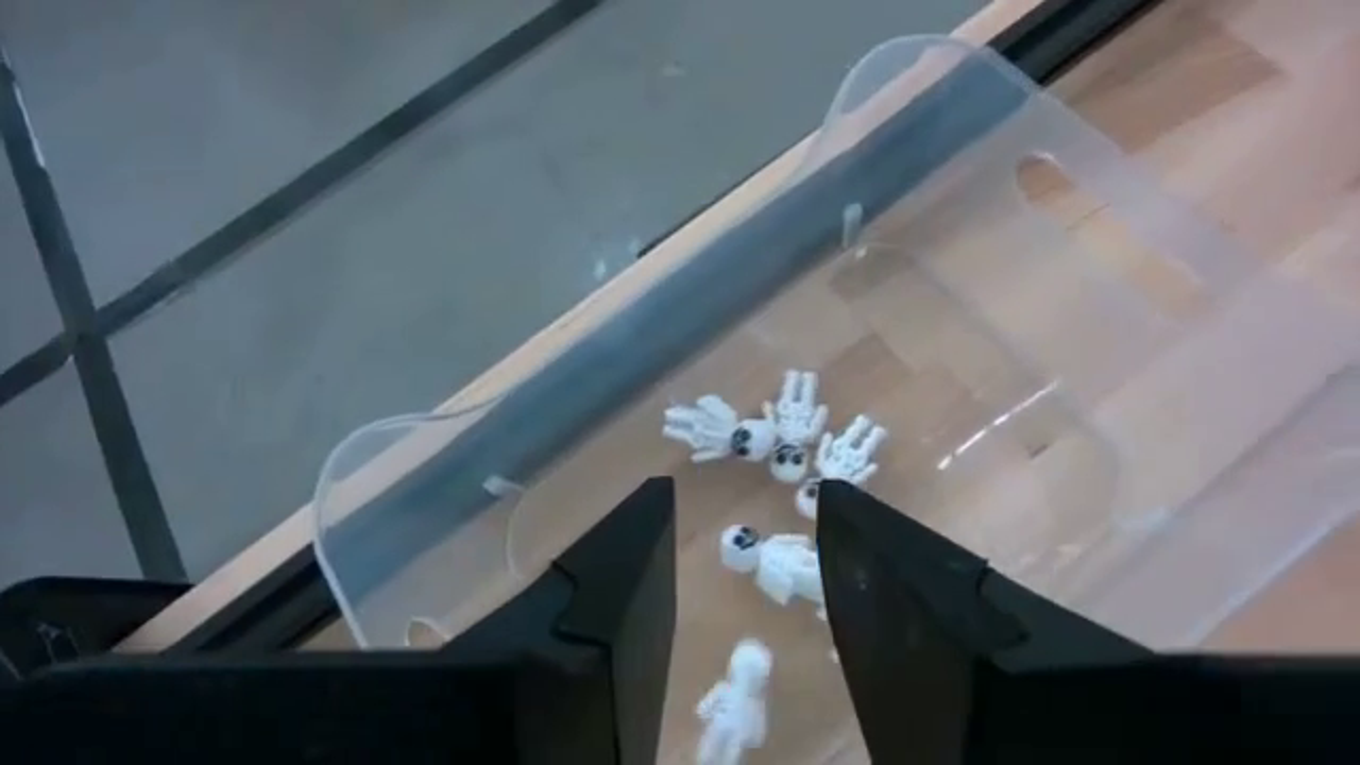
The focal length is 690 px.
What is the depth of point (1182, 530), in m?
0.200
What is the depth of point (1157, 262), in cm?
22.5
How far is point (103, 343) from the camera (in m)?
1.368
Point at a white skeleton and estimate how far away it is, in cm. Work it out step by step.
Location: (729, 710)
Edges: (702, 699), (764, 704)
Size in pixels = sqrt((764 - 702)^2 + (704 - 699)^2) = 62 px
True size: about 1.8 cm
Depth = focal length * true size / size in pixels = 690 * 1.8 / 62 = 20.0 cm
